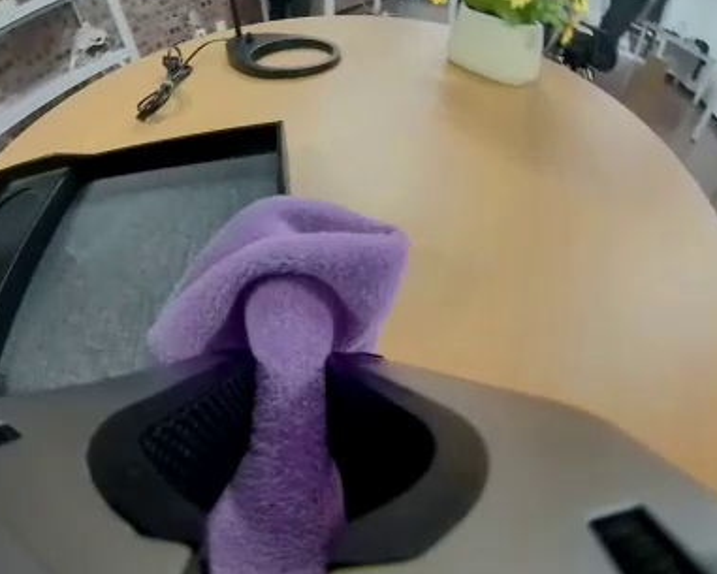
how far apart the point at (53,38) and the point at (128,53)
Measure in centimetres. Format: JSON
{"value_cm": 69.8}

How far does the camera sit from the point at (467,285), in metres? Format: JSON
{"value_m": 0.165}

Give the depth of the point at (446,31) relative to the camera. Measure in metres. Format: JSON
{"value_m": 0.393}

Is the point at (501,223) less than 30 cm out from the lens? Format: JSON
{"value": true}

